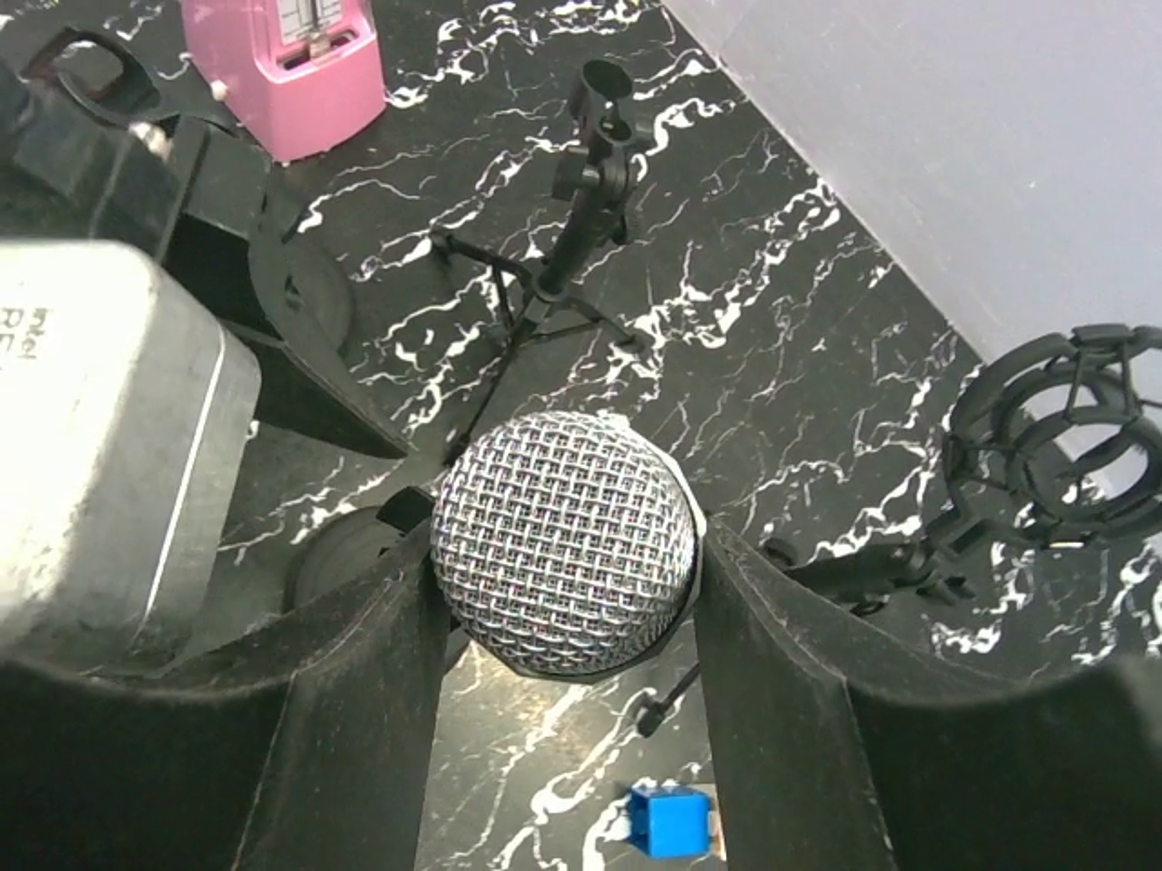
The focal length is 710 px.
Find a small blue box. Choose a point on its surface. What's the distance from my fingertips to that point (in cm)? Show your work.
Where the fingertips would meet: pixel (574, 537), depth: about 14.9 cm
Small blue box: pixel (667, 815), depth: about 41.2 cm
Forward = object depth - fingertip depth = 41.2 - 14.9 = 26.3 cm
Right of the fingertips: about 5.1 cm
Down from the fingertips: about 19.8 cm
Distance = sqrt(forward^2 + right^2 + down^2) = sqrt(26.3^2 + 5.1^2 + 19.8^2) = 33.3 cm
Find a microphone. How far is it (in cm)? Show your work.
Position in the image: (567, 525)
Edge pixels: (430, 529), (700, 562)
Size in the image = sqrt((700 - 430)^2 + (562 - 529)^2) = 272 px
Physical size: about 4.9 cm
Depth = focal length * physical size / size in the image = 710 * 4.9 / 272 = 12.8 cm
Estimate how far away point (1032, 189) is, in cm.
52.9
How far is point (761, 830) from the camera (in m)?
0.095
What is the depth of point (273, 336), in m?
0.171
